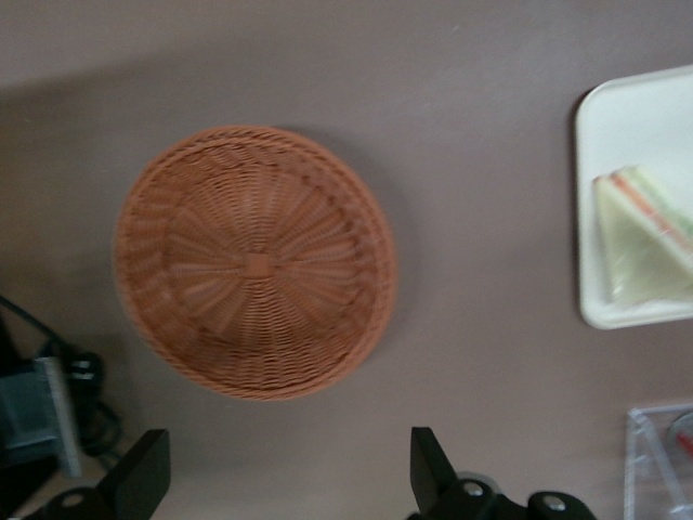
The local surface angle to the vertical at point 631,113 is 90°.
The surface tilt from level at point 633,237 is 0°.
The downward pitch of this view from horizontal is 76°.
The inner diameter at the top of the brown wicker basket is 27.3 centimeters.
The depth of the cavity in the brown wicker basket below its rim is 4.4 centimeters.
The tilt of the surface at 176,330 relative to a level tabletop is 58°.
